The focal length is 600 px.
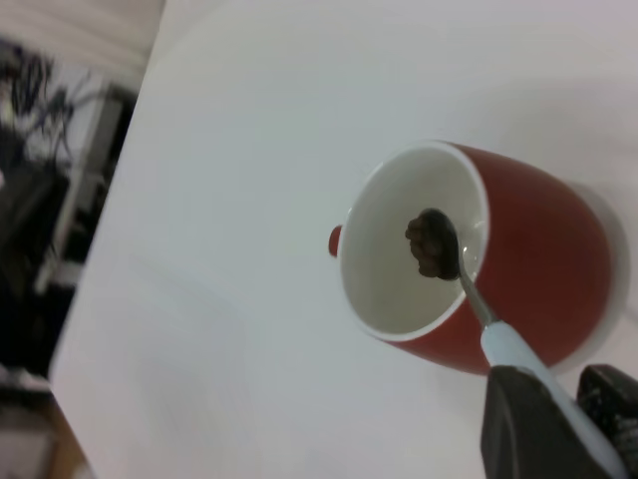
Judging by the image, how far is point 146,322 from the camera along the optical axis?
23.92 inches

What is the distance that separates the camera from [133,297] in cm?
64.8

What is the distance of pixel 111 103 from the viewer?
1245mm

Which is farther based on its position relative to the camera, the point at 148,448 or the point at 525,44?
the point at 148,448

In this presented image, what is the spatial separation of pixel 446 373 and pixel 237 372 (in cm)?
19.5

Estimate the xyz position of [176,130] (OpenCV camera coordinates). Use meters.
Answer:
(-0.150, -0.126, 0.667)

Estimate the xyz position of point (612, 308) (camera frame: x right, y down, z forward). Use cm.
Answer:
(12.6, 2.7, 25.8)

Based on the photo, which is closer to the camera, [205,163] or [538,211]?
[538,211]

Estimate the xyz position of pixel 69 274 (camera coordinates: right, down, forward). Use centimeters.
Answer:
(-49.1, 6.0, 122.9)

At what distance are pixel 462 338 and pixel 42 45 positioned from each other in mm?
737

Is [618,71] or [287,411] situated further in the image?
[287,411]

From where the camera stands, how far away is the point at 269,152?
504 mm

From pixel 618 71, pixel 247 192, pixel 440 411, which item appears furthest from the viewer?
pixel 247 192

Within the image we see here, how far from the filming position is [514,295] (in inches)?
8.42

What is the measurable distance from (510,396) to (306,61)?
42.4 centimetres

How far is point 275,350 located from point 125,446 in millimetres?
236

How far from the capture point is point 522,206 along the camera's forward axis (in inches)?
8.64

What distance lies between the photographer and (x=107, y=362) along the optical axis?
25.84 inches

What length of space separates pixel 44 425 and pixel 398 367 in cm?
189.8

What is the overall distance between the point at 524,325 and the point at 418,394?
11.5 centimetres

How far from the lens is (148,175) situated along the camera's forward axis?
0.70 m

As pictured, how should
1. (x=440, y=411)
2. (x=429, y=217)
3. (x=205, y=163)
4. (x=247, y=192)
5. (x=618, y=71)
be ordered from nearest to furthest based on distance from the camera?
(x=429, y=217), (x=618, y=71), (x=440, y=411), (x=247, y=192), (x=205, y=163)

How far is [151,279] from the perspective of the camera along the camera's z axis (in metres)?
0.62
